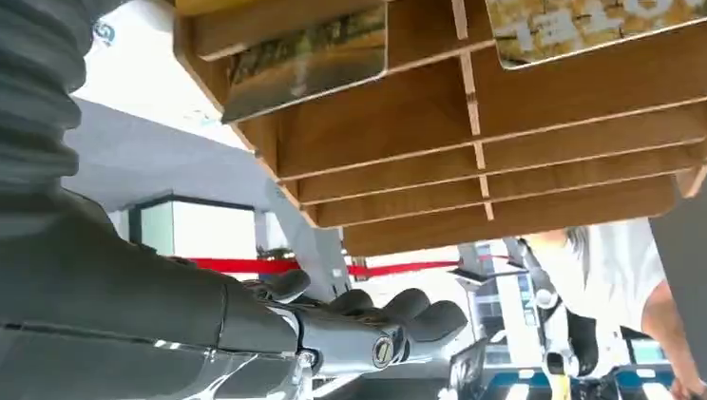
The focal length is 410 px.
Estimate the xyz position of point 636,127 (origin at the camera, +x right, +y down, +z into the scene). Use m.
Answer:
(0.127, -0.032, 0.181)

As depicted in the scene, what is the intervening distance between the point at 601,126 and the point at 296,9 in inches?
5.70

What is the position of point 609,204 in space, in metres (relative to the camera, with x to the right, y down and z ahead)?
(0.137, 0.002, 0.217)

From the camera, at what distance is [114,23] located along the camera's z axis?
7.13 inches

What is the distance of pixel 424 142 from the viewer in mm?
186

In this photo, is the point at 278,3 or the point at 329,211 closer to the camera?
the point at 278,3

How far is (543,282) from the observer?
1778 mm

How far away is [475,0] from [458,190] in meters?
0.105

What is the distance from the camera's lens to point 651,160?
0.643 ft

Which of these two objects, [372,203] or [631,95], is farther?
[372,203]

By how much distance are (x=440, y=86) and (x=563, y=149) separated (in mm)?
64

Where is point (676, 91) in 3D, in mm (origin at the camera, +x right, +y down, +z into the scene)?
(126, -42, 158)

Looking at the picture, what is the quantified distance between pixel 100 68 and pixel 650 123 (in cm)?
27.0

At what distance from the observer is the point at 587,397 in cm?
185.5

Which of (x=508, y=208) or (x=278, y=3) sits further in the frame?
(x=508, y=208)

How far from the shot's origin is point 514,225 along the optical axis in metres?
0.234

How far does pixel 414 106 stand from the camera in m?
0.192

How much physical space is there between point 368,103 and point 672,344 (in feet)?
3.081

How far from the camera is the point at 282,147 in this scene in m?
0.208

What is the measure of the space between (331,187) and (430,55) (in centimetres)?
9.6

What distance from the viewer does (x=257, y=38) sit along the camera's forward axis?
141 mm
